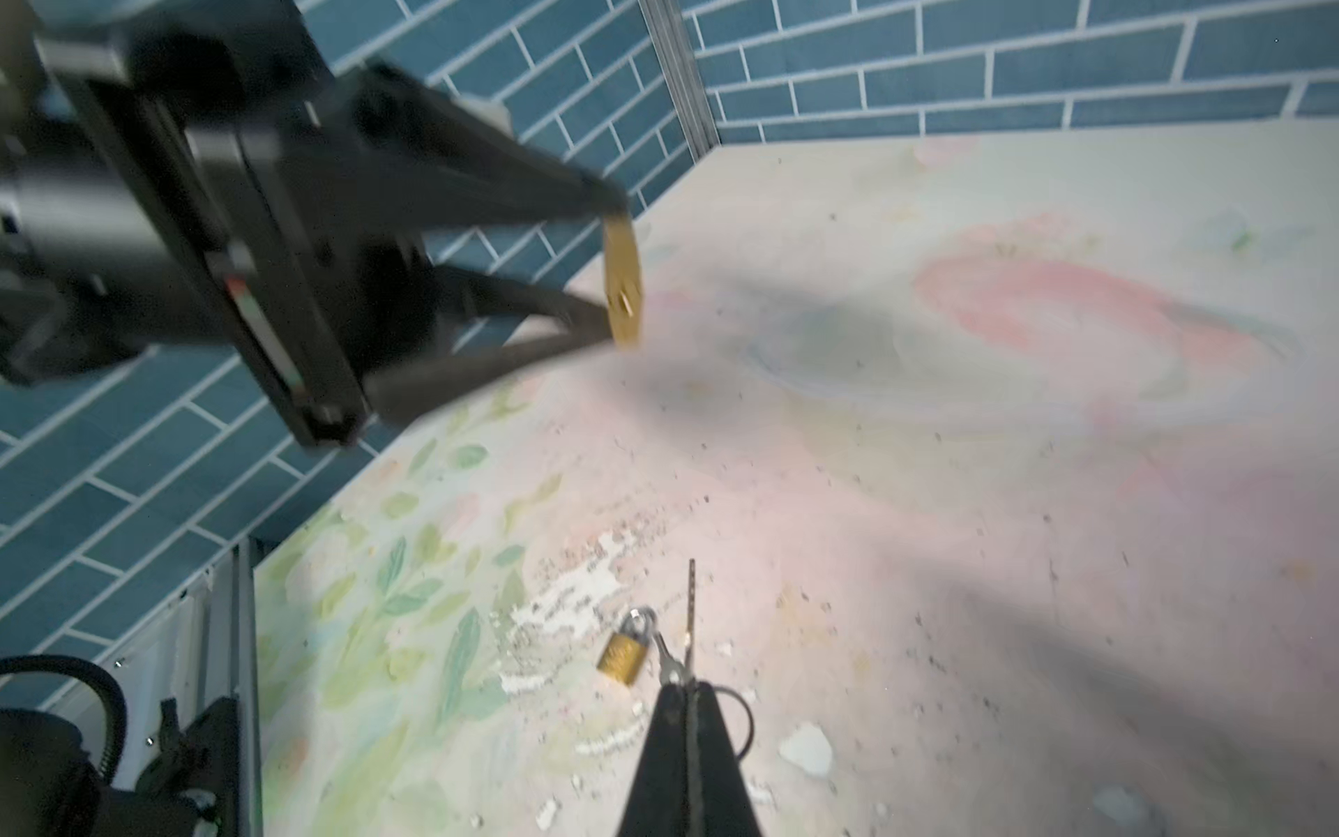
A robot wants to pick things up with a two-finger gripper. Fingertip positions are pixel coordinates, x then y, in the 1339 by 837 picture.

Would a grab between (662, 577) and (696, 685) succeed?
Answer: No

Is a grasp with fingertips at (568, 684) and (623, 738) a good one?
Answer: No

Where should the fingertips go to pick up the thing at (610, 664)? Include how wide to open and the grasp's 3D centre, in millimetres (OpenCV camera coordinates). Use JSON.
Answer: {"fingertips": [[596, 644], [654, 677]], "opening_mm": 42, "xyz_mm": [-30, 110, 250]}

